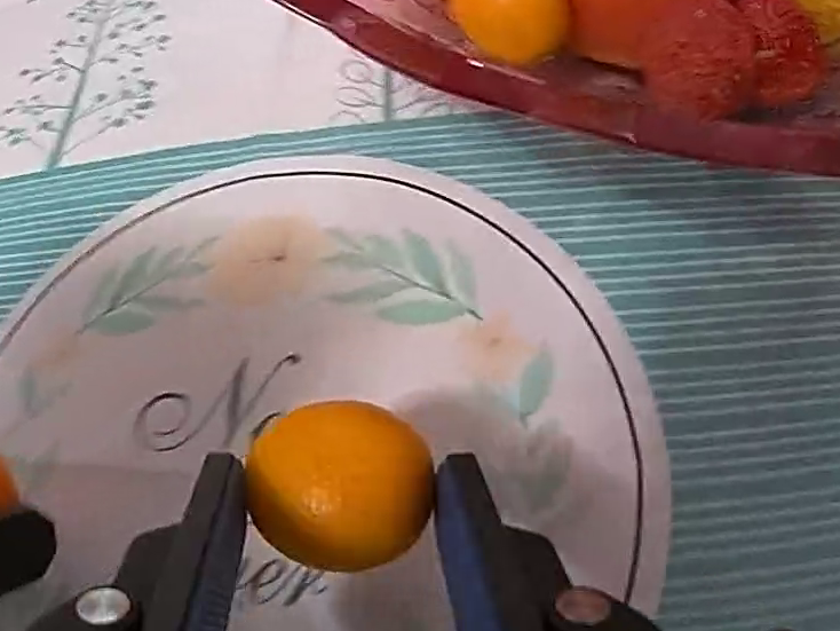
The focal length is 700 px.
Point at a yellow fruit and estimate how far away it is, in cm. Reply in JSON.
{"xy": [339, 475], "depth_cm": 11.2}
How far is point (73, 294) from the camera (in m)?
0.212
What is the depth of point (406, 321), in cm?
17.9
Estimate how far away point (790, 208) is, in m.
0.167
